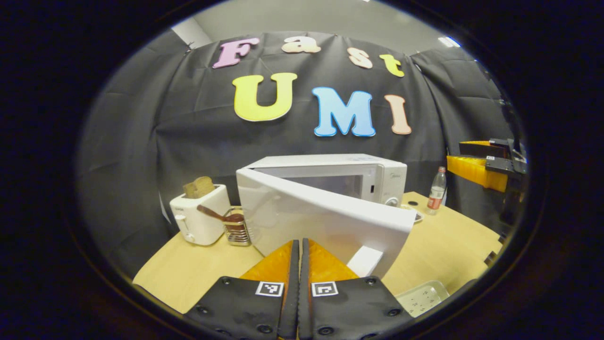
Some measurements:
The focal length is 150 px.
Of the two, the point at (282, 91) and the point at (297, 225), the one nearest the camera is the point at (297, 225).
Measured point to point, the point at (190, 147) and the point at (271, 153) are 44.0 cm apart.
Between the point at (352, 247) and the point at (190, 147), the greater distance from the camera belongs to the point at (190, 147).
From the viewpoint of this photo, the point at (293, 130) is 71.4 cm away.
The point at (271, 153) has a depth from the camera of 71.6 cm.
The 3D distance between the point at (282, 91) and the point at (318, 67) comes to 30.0 cm.
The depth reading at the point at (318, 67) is 67.4 cm.
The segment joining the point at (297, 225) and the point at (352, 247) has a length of 7.6 cm.
